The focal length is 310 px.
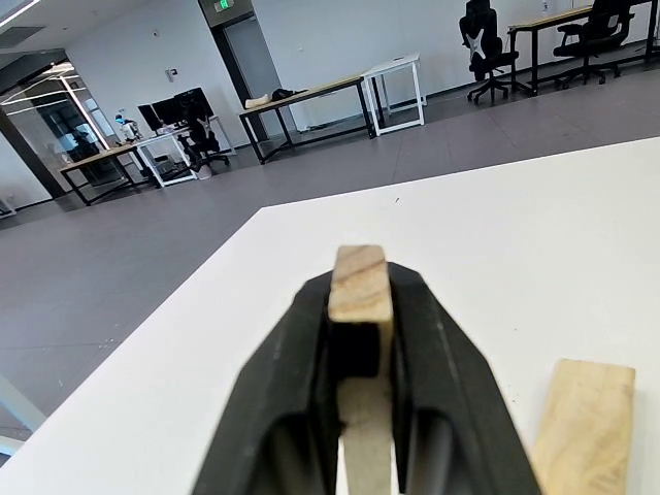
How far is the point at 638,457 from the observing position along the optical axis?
14.5 cm

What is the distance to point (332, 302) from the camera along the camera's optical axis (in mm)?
68

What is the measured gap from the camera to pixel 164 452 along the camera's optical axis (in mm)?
238

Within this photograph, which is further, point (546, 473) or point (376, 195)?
point (376, 195)

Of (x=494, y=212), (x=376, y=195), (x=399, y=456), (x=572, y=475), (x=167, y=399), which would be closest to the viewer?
(x=399, y=456)

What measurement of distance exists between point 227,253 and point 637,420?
52.2 cm

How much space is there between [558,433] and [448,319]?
5.98 inches

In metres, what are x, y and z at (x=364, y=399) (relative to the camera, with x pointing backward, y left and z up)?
(-0.071, -0.004, -0.031)

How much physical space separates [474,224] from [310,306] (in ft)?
1.161

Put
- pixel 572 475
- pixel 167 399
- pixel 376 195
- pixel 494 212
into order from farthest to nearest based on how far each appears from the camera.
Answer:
pixel 376 195 → pixel 494 212 → pixel 167 399 → pixel 572 475

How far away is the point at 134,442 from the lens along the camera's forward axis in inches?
9.96

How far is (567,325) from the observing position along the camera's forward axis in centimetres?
22.8

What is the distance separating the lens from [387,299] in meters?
0.068

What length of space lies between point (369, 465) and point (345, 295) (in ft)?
0.158

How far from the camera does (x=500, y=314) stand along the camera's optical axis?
25.5 cm

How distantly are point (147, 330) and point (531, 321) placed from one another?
0.422 metres

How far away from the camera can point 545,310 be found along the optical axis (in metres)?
0.245

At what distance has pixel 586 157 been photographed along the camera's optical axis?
438 mm

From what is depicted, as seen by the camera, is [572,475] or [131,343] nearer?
[572,475]

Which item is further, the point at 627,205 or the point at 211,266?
the point at 211,266

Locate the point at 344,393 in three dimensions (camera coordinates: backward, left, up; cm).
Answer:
(-7.1, 0.1, -2.9)

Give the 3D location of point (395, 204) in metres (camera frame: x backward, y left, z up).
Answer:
(-0.493, -0.074, 0.093)
